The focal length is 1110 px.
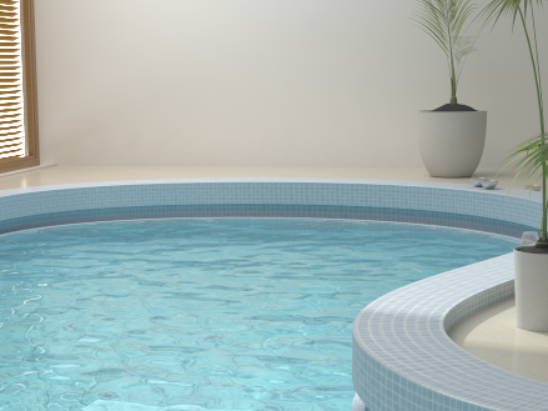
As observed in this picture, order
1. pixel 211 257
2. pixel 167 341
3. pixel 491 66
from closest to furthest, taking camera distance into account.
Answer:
pixel 167 341 < pixel 211 257 < pixel 491 66

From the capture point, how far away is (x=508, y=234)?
9.09m

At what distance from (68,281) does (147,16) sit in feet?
20.1

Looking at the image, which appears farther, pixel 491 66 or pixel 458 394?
pixel 491 66

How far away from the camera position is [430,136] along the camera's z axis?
11.0m

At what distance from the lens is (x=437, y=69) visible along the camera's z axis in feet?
39.6

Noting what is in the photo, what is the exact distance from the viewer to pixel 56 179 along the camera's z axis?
11.4m

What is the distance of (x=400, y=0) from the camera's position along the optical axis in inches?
476

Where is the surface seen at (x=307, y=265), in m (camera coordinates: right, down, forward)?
(0.23, 0.42, 7.73)

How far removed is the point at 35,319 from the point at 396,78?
22.9ft

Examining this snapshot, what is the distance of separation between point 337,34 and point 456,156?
2165mm

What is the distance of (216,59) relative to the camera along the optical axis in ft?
41.2

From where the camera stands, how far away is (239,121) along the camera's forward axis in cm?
1259

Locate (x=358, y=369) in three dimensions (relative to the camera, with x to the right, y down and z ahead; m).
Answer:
(0.31, 0.61, 4.17)

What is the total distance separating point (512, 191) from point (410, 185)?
36.7 inches

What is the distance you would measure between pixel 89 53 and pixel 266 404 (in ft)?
29.5

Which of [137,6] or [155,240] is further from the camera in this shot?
[137,6]

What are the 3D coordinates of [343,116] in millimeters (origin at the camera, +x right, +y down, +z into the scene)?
(752, -969, 12345)

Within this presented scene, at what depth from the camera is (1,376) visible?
4.88m

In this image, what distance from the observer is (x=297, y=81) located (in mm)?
12407

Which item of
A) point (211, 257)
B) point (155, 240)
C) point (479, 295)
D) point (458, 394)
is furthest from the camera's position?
point (155, 240)

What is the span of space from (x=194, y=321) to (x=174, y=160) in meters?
6.94
